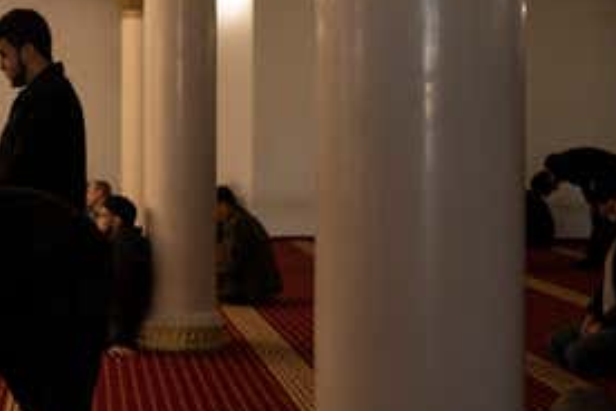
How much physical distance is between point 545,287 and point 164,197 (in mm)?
3584

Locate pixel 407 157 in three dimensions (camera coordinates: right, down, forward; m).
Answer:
(0.14, -0.07, 1.97)

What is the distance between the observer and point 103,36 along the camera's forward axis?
14.1 m

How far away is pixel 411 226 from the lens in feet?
6.46

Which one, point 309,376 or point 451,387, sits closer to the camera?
point 451,387

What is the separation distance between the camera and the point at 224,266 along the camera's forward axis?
8162 millimetres

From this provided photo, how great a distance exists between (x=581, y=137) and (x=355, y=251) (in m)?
11.2

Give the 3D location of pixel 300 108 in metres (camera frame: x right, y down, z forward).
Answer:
(-0.07, -0.88, 12.14)

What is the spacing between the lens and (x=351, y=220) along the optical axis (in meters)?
2.00

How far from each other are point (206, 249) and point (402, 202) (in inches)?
185

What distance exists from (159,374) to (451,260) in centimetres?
403

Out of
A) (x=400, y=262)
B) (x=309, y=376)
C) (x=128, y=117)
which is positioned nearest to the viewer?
(x=400, y=262)

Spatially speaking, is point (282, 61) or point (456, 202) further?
point (282, 61)

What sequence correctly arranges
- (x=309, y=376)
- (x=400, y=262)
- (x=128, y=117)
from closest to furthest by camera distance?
(x=400, y=262), (x=309, y=376), (x=128, y=117)

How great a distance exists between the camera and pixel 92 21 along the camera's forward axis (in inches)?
555

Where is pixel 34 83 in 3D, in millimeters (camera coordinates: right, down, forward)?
(-702, -312, 3369)

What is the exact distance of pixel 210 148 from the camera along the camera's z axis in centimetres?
659

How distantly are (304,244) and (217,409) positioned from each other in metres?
6.79

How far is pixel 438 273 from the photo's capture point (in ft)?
6.47

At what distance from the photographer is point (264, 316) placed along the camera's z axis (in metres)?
7.73

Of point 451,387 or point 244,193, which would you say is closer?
point 451,387

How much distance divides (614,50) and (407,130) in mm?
11335

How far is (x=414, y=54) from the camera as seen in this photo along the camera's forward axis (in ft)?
6.44
